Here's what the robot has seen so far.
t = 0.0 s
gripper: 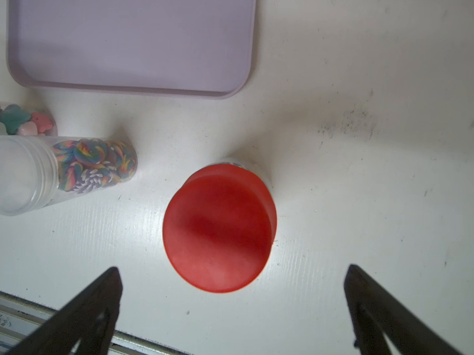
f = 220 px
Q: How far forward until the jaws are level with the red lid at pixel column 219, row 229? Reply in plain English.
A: The red lid at pixel column 219, row 229: 0.032 meters.
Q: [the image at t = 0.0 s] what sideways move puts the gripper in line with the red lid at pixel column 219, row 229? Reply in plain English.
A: Should be 0.005 meters left.
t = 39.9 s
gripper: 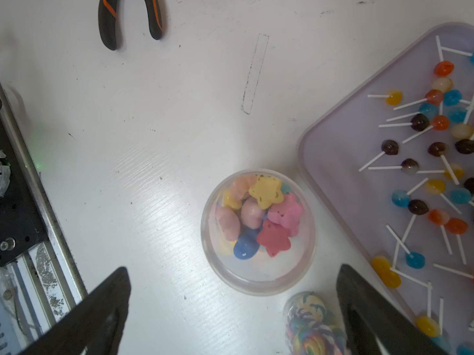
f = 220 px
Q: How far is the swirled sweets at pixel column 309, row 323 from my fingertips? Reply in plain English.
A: approx 0.145 meters
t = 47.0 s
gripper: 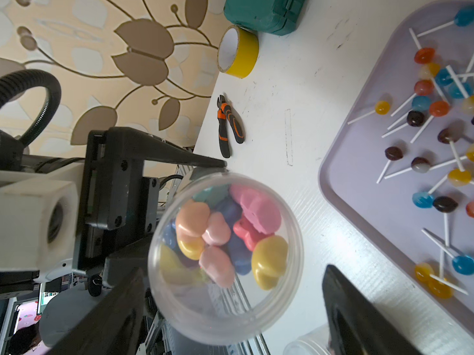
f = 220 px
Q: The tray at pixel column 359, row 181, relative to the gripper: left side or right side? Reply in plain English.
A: Looks like right.
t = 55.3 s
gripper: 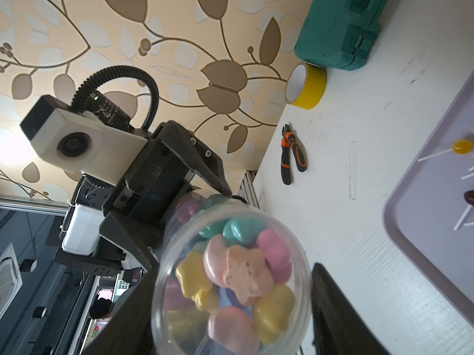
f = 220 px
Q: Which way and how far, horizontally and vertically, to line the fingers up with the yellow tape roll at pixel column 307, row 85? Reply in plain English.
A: Go 0.161 meters right and 0.008 meters up.
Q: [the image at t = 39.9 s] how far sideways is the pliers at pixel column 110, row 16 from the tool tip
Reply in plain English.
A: Looks like 0.146 meters left.
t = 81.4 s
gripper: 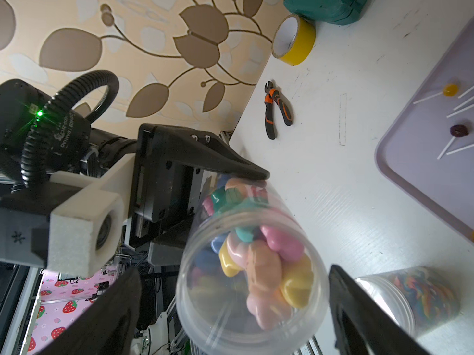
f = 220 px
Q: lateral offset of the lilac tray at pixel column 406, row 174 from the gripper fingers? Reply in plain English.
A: Best guess: 0.233 meters right.
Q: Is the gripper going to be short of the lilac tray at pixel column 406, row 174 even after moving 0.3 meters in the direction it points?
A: No.
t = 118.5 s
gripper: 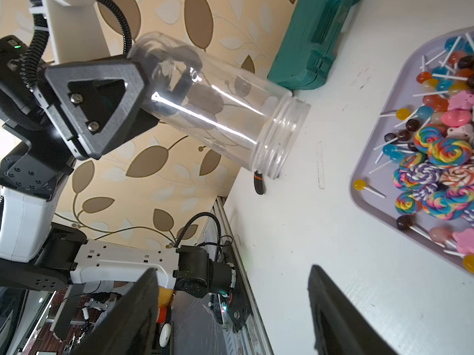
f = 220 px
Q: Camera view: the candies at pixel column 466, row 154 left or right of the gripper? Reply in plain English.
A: Pretty sure it's right.
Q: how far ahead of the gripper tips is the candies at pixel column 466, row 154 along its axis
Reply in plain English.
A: 0.123 meters forward.
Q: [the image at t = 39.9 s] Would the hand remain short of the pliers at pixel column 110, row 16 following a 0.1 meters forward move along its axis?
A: Yes.
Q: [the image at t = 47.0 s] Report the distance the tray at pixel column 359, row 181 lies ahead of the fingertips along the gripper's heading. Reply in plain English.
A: Around 0.159 meters to go.
